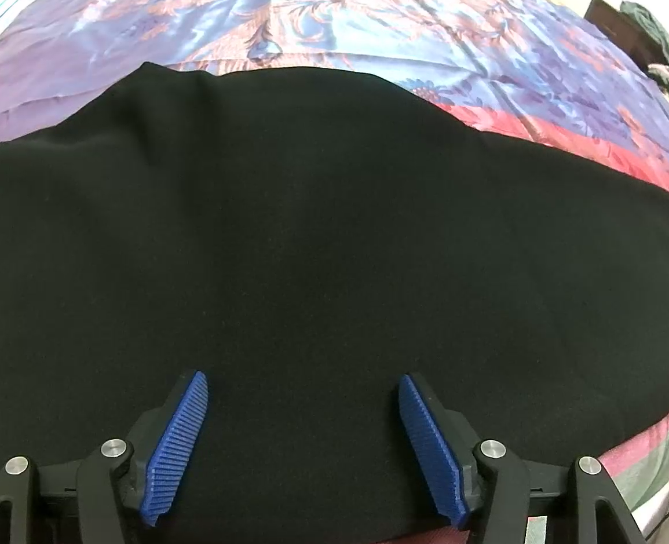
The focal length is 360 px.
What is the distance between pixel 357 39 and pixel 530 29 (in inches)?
12.78

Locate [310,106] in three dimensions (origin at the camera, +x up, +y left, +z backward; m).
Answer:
(0.086, 0.011, -0.173)

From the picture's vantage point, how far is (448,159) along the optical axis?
0.173 metres

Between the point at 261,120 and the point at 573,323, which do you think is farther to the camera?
the point at 261,120

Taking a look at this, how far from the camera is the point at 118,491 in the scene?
0.181ft

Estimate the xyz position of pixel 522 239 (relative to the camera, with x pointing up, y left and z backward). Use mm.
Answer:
(16, -92, -157)

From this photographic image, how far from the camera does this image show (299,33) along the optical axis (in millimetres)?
267

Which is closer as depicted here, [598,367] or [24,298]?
[24,298]

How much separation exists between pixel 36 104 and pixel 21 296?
8.45 inches

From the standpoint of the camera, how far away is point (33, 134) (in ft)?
0.512

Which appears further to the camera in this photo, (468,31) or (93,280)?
(468,31)

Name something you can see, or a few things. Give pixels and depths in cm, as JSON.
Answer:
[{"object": "bed", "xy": [306, 13], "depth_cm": 29.2}, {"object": "black pants", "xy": [282, 227], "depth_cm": 14.0}]

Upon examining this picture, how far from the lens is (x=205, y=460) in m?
0.095

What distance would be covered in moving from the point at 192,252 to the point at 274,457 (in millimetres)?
82

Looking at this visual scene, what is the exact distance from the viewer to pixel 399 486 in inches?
3.85

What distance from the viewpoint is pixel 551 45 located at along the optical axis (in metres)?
0.360

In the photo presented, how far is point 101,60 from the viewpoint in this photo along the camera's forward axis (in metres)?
0.231

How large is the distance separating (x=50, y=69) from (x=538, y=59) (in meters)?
0.531
